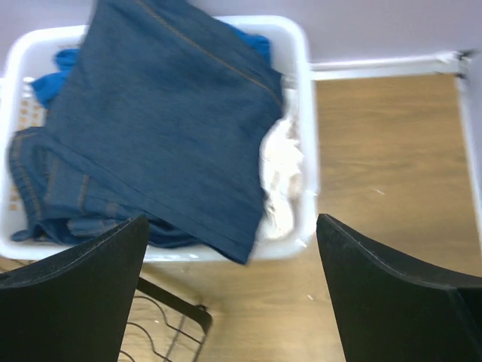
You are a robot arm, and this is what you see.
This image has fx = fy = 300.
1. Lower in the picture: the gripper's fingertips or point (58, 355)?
Point (58, 355).
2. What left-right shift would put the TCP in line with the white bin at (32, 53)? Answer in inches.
Left 9.6 inches.
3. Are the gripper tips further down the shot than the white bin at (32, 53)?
Yes.
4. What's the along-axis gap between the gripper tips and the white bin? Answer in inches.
10.4 inches.
